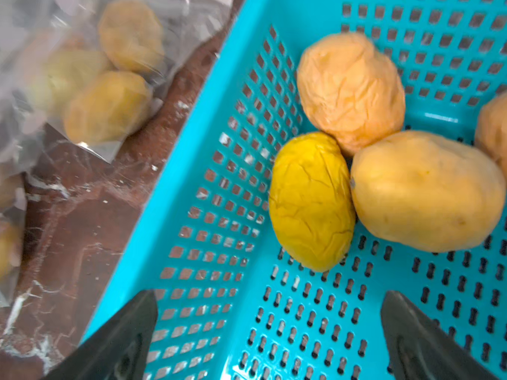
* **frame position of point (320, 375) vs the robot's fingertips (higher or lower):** lower
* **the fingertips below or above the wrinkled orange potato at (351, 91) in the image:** below
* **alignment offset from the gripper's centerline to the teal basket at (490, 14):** 0.123 m right / 0.092 m up
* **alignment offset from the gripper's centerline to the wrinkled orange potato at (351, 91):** 0.053 m right / 0.051 m up
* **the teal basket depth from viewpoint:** 0.139 m
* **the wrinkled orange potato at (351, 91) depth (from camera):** 0.162 m
